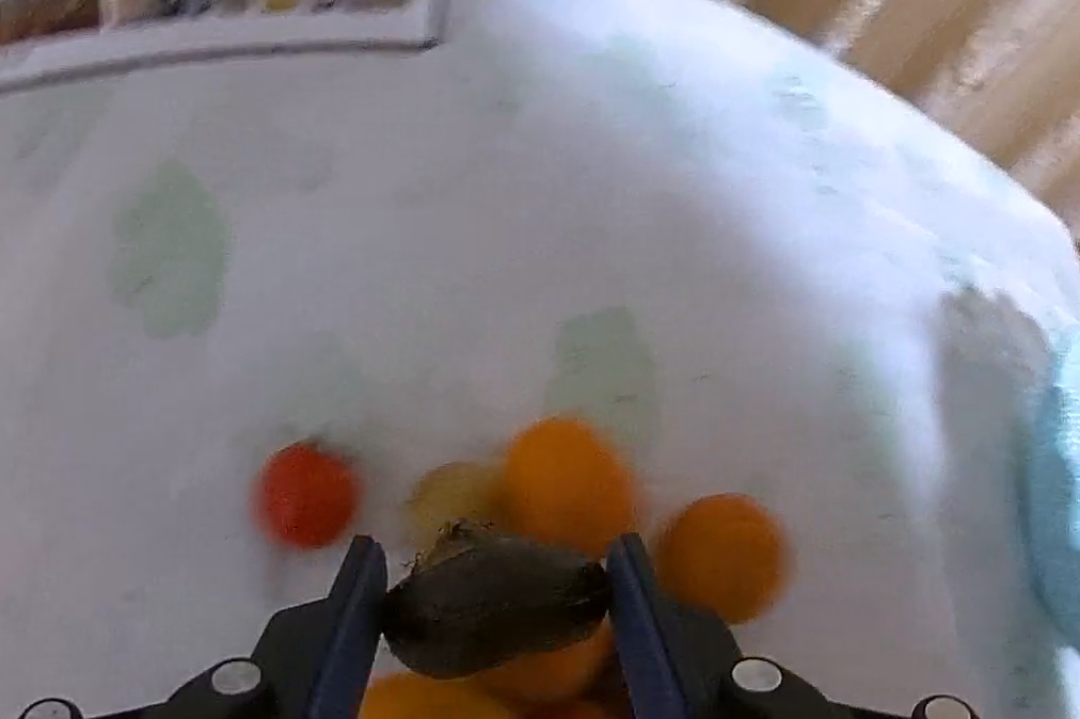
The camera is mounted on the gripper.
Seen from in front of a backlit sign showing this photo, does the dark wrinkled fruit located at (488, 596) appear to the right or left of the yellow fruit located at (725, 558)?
Left
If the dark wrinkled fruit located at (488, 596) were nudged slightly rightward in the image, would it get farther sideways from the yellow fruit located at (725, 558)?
No
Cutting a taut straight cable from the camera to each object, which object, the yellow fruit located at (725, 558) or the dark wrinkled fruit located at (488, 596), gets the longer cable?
The yellow fruit
